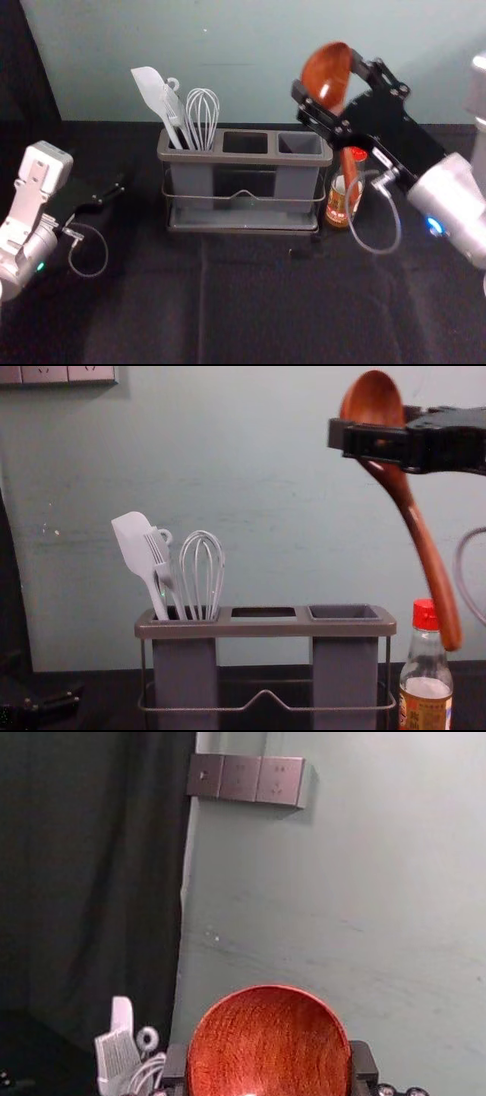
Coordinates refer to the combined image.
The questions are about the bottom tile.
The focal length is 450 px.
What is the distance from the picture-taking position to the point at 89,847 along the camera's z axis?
86.3 centimetres

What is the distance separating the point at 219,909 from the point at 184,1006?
242mm

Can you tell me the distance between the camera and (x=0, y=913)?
801mm

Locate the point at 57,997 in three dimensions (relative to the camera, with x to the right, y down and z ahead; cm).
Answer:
(-37.5, 16.7, 90.9)

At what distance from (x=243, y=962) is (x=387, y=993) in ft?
0.948

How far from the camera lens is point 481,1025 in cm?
70.5

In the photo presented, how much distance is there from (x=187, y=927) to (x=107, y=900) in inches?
7.28

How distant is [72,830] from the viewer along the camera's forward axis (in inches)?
32.86

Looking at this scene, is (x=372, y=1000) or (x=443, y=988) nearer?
(x=443, y=988)

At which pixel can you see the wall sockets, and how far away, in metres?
(248, 779), 0.846 metres

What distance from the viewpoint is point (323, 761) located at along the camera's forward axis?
80.7 centimetres

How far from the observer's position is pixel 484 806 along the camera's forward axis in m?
0.678

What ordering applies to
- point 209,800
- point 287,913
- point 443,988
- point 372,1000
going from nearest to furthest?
point 443,988, point 372,1000, point 287,913, point 209,800

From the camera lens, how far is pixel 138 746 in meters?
0.873

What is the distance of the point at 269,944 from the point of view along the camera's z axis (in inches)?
35.13

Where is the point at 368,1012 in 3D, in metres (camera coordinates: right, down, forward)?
(0.219, 0.171, 0.798)

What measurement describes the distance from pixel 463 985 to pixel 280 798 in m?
0.437

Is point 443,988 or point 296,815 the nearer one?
point 443,988
